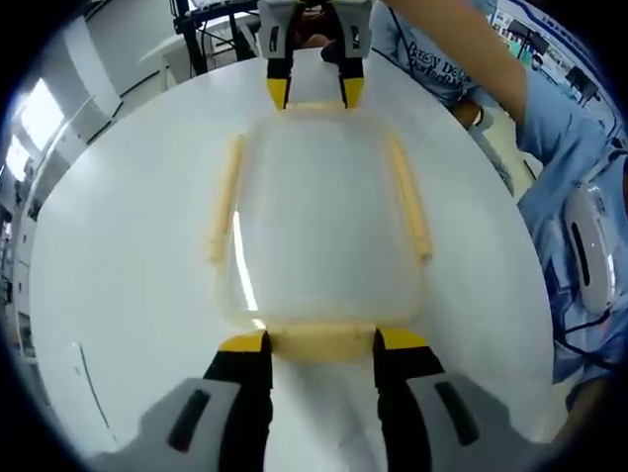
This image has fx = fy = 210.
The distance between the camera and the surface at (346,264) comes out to 135 millimeters.
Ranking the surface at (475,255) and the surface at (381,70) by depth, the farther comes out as the surface at (381,70).
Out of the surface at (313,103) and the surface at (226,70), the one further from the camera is the surface at (226,70).
